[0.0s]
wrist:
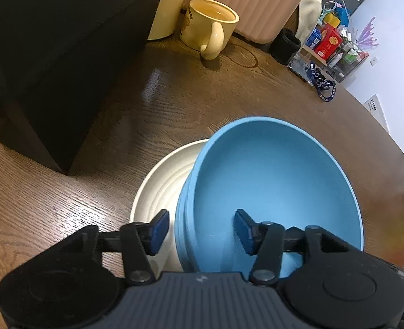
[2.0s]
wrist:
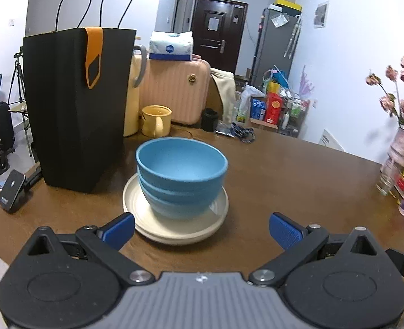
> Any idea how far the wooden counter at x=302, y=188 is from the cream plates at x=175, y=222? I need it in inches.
15.5 in
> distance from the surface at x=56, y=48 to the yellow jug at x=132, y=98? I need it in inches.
13.9 in
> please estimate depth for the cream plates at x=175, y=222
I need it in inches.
15.2 in
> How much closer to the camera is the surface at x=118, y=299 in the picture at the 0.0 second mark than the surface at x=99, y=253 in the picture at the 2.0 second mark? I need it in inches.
0.9 in
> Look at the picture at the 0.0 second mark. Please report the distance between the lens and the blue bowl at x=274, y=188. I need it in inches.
7.1 in
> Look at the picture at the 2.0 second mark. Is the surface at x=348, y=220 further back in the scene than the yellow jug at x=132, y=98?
No
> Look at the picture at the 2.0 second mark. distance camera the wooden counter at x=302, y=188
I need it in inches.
22.5 in
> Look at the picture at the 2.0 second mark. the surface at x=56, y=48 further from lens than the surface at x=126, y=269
Yes
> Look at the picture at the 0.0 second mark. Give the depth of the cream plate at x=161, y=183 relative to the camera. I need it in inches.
8.5 in
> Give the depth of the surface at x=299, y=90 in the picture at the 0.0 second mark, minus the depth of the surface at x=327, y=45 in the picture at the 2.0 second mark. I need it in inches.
-50.3 in
